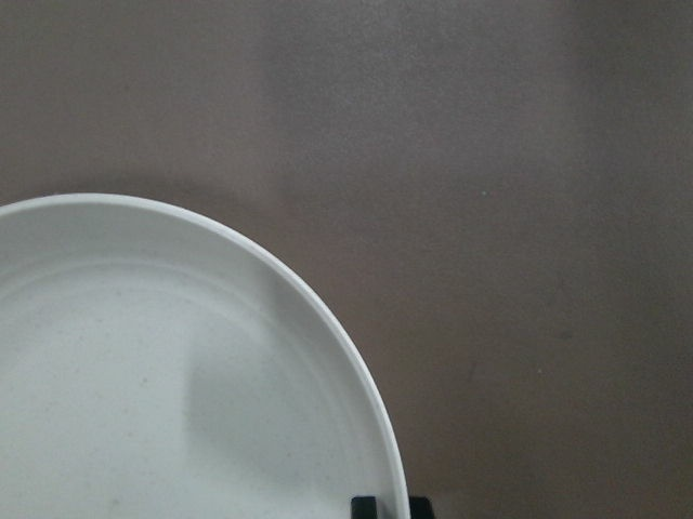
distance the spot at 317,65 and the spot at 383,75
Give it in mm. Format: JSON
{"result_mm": 24}

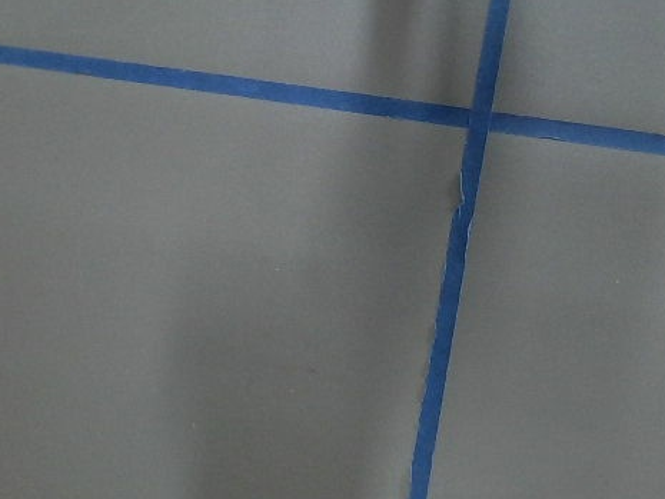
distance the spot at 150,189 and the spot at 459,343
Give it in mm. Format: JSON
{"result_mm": 179}

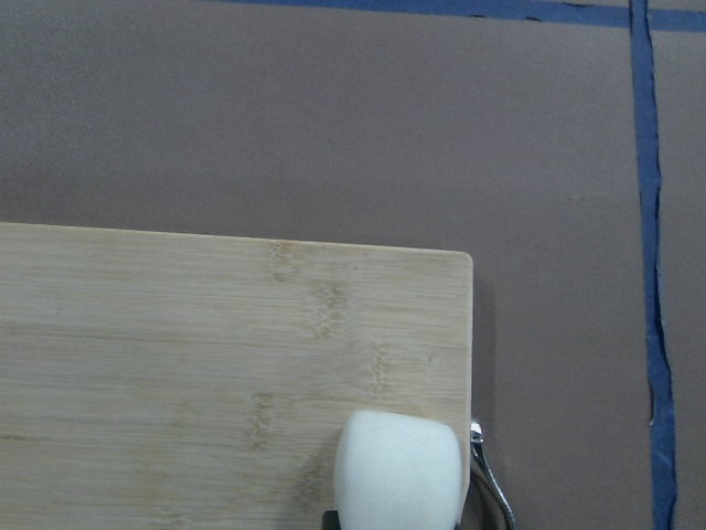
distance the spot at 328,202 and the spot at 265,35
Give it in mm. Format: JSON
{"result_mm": 76}

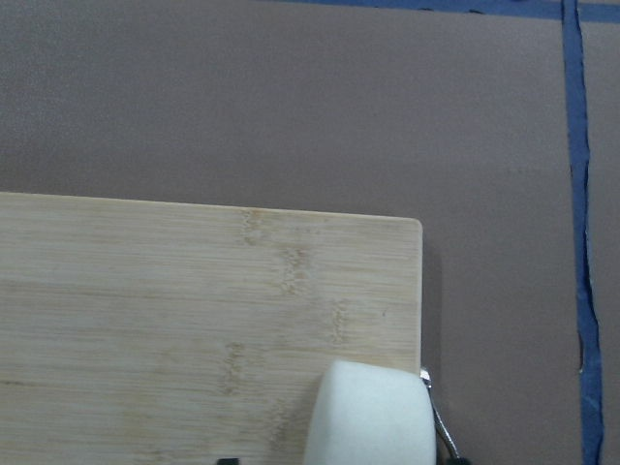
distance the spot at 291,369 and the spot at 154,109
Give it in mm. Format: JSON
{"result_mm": 128}

